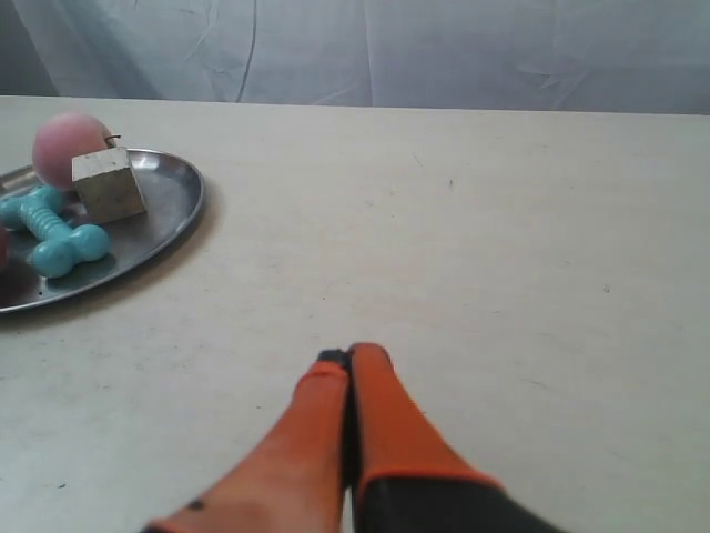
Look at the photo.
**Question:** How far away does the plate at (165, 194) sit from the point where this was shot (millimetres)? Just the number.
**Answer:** 545

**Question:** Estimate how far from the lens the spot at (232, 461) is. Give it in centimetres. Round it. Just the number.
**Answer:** 30

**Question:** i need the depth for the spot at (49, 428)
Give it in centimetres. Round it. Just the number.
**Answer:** 33

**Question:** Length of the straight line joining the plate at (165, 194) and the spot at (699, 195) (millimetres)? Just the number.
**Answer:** 488

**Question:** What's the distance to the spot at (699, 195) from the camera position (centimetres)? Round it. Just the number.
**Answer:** 47

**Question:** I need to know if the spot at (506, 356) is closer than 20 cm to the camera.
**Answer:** nope

